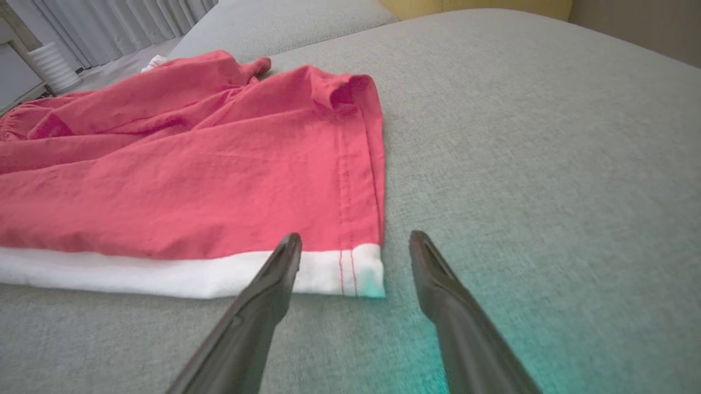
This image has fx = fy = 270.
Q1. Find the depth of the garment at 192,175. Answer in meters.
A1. 0.152 meters

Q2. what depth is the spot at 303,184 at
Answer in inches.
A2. 5.8 inches

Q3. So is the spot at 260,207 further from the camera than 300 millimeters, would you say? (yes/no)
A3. no

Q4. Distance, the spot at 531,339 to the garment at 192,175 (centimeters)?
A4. 17.7 centimeters

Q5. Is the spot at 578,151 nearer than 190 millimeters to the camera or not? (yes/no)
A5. yes

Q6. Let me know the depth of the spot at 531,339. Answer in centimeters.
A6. 9.3 centimeters

